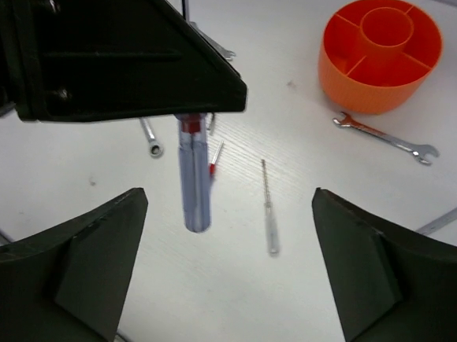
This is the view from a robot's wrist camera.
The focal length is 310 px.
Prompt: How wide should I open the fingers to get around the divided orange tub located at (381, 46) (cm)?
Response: Somewhere near 14.7cm.

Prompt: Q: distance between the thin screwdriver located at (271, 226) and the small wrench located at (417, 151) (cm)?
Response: About 23.3cm, straight-line.

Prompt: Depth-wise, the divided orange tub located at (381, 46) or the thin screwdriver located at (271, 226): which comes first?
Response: The closer one is the divided orange tub.

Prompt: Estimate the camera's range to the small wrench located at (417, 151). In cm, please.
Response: It's 43.6cm away.

